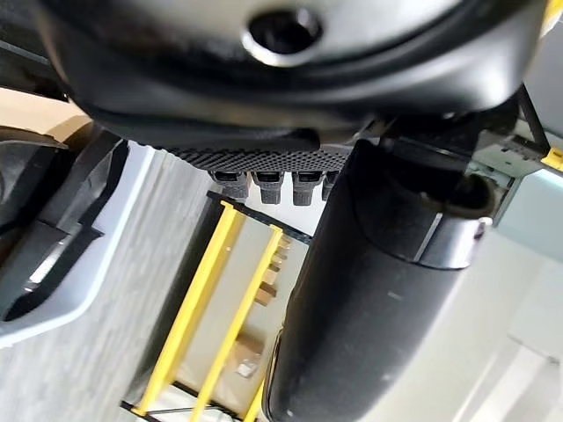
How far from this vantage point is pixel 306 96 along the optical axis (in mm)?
51

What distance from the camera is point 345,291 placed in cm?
6.3

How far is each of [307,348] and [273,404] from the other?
36 mm

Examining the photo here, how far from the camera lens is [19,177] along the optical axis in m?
0.301

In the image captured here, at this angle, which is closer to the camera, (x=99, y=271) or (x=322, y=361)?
(x=322, y=361)

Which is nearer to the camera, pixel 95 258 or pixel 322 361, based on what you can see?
pixel 322 361

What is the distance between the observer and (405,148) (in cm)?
5.6

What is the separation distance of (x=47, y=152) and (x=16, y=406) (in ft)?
3.809

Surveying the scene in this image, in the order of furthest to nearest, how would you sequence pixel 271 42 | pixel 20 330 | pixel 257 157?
pixel 20 330 → pixel 257 157 → pixel 271 42

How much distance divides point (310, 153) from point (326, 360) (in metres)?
0.066

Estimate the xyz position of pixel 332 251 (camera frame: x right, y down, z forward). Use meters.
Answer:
(0.009, 0.006, 0.064)

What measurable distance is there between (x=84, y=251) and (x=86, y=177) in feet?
0.474

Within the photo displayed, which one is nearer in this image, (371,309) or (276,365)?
(371,309)

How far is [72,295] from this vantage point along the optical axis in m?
0.416

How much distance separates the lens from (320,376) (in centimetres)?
7.5

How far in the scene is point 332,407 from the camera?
0.079 metres

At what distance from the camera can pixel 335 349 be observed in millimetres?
69

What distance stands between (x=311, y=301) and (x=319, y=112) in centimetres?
4.6

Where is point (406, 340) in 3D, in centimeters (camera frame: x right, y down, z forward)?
(2.7, 2.8, 6.6)

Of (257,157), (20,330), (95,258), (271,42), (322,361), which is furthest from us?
(95,258)

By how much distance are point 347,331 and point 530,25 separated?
69 millimetres

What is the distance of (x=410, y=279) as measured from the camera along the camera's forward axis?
5.9 centimetres

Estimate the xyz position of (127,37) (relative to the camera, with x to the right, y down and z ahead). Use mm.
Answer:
(-29, -32, 44)
